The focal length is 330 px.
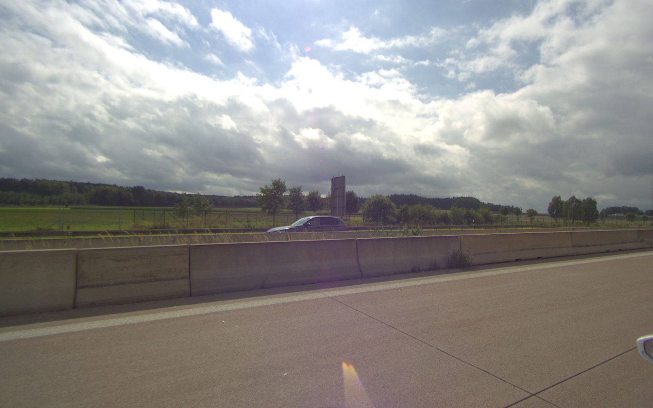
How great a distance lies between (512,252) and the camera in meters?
10.4

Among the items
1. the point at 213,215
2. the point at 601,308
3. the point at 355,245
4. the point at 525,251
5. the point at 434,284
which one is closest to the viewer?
the point at 601,308

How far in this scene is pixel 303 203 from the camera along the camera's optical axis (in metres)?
60.6

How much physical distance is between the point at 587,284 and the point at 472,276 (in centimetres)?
216

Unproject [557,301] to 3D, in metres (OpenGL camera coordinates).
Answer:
(3.77, -1.51, -5.53)

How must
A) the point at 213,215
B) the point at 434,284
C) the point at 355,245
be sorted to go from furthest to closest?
the point at 213,215 > the point at 355,245 > the point at 434,284

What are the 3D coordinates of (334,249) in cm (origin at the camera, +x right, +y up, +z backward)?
(12, -88, -723)

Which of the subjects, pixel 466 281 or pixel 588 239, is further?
pixel 588 239

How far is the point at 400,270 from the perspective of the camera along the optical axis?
7901mm

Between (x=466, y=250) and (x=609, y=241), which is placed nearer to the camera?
(x=466, y=250)

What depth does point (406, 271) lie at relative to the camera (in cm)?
778

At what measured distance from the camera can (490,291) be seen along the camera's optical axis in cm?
605

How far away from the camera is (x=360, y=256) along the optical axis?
7.56 m

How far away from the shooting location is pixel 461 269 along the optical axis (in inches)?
321

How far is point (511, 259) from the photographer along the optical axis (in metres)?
9.90

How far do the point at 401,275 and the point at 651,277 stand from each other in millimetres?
5790

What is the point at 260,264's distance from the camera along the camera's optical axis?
6371 mm

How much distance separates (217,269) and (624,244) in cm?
1699

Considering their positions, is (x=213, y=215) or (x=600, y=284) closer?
(x=600, y=284)

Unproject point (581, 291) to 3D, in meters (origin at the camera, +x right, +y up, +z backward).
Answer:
(4.59, -1.50, -6.10)

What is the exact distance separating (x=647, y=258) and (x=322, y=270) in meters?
11.1

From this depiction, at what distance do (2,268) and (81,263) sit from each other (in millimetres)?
874

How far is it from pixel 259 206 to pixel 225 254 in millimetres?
52354
